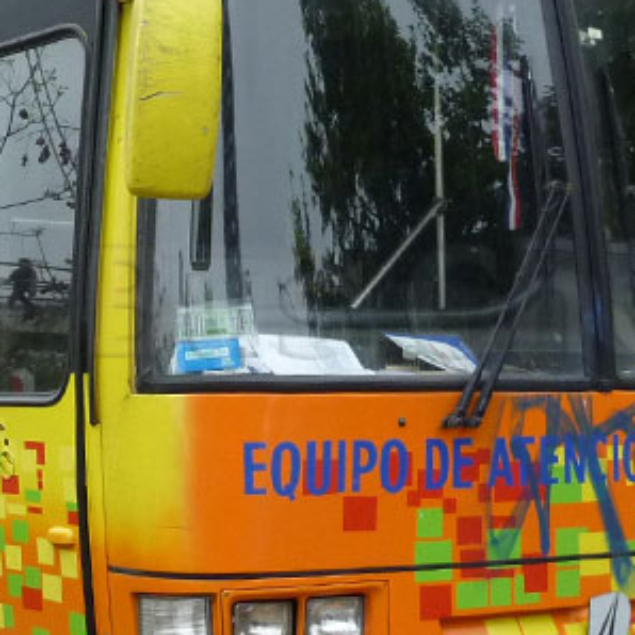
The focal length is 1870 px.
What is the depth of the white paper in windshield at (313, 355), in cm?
434.8
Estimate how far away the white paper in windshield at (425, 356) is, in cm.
451.6
